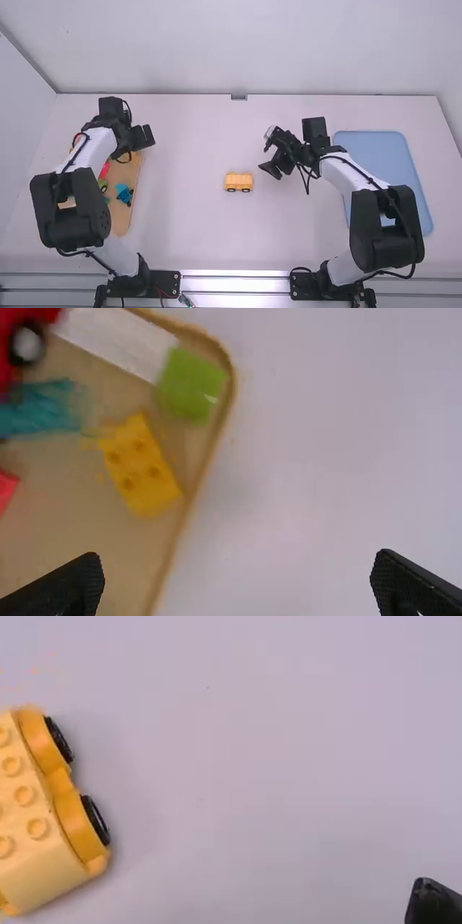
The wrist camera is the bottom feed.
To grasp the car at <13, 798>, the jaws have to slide left.
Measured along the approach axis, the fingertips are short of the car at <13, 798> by 8.2 centimetres.
